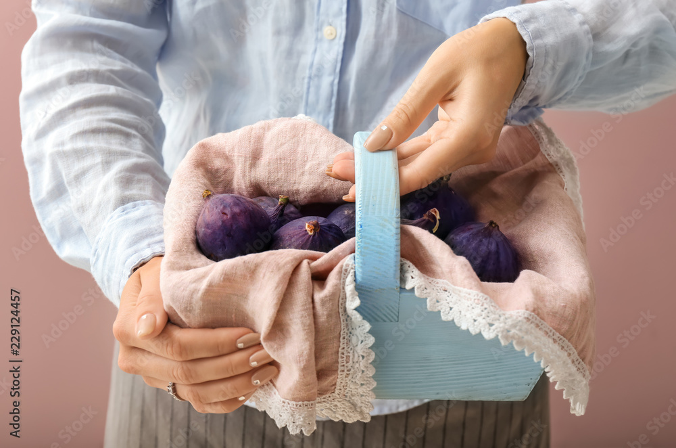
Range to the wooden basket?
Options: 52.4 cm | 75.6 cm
52.4 cm
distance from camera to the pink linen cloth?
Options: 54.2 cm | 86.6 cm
54.2 cm
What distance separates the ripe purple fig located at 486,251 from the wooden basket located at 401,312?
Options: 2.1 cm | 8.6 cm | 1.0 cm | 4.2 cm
8.6 cm
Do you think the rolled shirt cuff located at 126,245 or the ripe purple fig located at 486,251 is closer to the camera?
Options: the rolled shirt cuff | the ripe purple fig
the ripe purple fig
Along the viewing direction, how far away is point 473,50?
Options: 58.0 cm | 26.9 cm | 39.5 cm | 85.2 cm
58.0 cm
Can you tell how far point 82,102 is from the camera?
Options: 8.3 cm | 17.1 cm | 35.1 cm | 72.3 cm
72.3 cm
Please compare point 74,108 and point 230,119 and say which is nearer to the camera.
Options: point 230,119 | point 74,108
point 74,108
